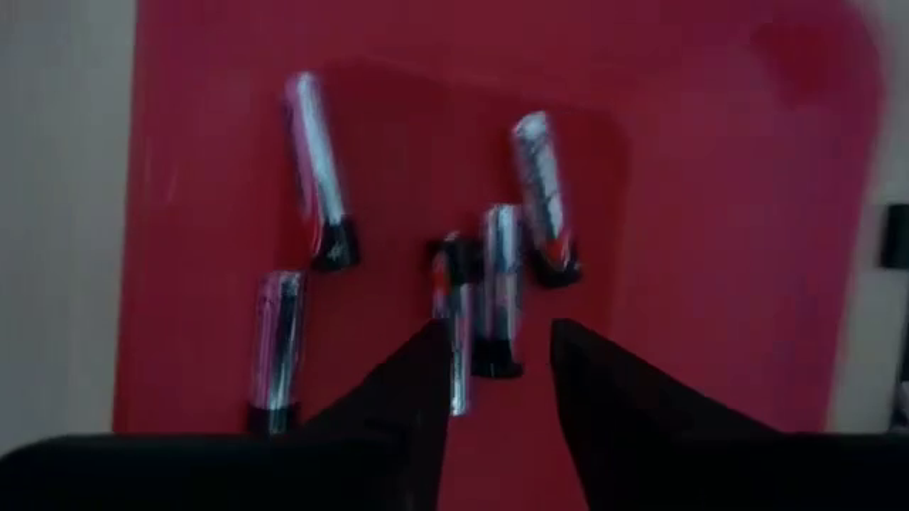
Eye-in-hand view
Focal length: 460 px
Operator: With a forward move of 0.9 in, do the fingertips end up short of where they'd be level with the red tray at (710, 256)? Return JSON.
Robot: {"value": true}
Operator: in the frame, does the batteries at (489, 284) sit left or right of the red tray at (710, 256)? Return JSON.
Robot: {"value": "left"}
